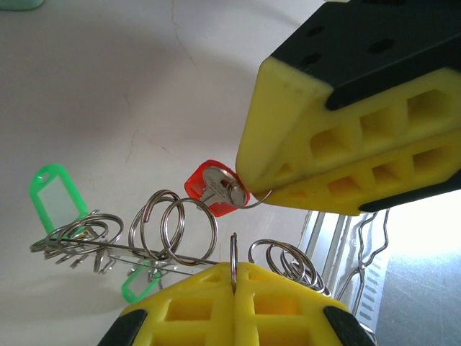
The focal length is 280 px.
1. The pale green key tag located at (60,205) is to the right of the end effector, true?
no
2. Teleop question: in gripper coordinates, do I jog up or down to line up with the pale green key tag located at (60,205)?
down
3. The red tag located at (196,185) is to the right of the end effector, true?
no
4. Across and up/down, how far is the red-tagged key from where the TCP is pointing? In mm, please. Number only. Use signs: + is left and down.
[8, -24]
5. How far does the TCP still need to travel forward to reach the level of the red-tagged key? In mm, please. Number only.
21
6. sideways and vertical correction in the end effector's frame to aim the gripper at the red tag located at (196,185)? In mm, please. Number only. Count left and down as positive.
[15, -20]
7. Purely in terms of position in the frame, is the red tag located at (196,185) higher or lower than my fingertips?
higher
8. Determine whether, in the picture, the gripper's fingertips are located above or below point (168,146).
below
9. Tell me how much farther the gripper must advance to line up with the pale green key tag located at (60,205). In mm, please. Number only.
119
